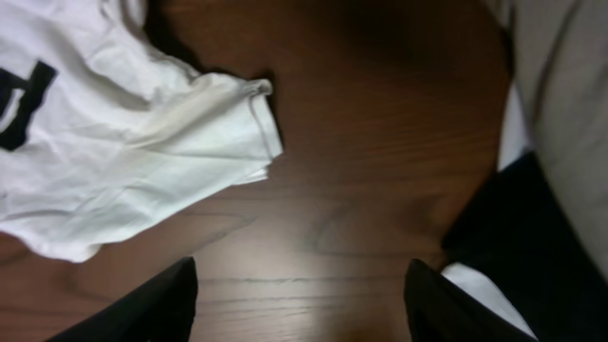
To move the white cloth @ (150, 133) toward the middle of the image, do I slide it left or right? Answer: Right
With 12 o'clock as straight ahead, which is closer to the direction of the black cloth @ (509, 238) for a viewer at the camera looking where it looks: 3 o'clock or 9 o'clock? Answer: 3 o'clock
